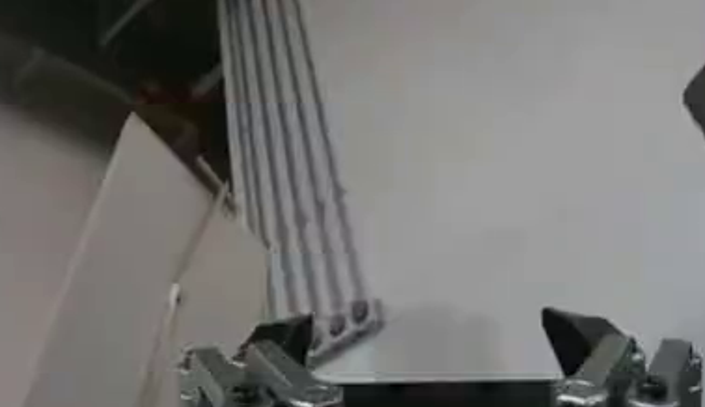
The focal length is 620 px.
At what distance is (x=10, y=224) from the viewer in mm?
2935

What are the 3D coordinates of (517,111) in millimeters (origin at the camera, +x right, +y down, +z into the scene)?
(490, -273, 1781)

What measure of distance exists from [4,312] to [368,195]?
169.0 centimetres

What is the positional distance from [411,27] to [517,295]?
114.1cm

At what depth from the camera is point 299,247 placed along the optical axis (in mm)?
2210

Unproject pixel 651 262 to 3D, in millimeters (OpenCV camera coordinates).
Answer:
(687, 135, 1359)

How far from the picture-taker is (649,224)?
4.564 ft

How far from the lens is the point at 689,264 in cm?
129.8

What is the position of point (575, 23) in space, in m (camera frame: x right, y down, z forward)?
(0.658, -0.530, 1.747)

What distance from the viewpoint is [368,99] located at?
7.439 ft

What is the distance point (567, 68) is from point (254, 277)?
3.434 ft

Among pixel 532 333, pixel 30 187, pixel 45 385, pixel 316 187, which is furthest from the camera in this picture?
pixel 30 187

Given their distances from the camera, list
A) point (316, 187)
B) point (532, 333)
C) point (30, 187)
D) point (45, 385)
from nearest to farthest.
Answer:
point (45, 385)
point (532, 333)
point (316, 187)
point (30, 187)

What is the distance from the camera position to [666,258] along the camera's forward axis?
52.63 inches

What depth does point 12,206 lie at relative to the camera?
2985 millimetres

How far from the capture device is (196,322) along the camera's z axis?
137.3 cm

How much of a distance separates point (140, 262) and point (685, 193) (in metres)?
1.179

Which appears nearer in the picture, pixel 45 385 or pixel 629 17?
pixel 45 385

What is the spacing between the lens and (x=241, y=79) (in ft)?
9.592

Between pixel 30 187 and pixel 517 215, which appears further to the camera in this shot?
pixel 30 187

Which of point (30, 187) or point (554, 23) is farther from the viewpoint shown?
point (30, 187)

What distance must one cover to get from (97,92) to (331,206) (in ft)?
7.389

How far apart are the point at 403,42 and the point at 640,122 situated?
100.9 cm
